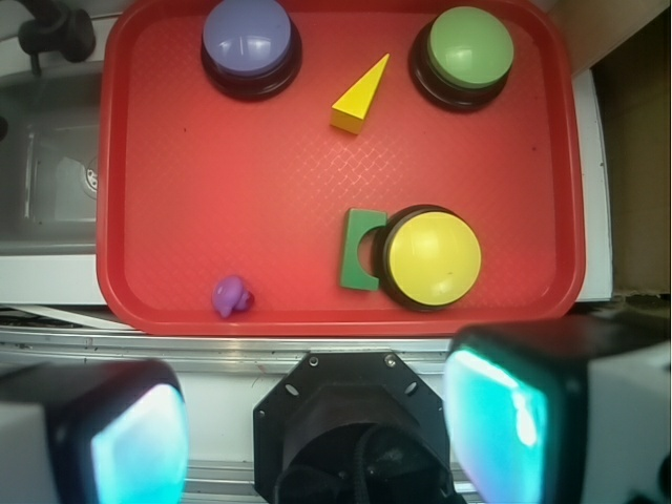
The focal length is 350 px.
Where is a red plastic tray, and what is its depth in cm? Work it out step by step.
Pixel: (159, 210)
Edges: (99, 168), (580, 168)
Size in the image = 580 − 99 = 481 px
True size ≈ 41.0 cm
Depth = focal length × true size / size in the image = 350 × 41.0 / 481 = 29.8 cm
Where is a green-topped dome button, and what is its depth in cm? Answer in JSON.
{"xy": [469, 47], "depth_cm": 26.6}
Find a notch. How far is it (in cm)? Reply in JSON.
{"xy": [362, 251], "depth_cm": 28.4}
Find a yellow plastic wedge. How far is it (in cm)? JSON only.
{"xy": [359, 97], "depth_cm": 27.1}
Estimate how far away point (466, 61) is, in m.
0.266
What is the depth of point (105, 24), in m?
0.303
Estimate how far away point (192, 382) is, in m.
0.284
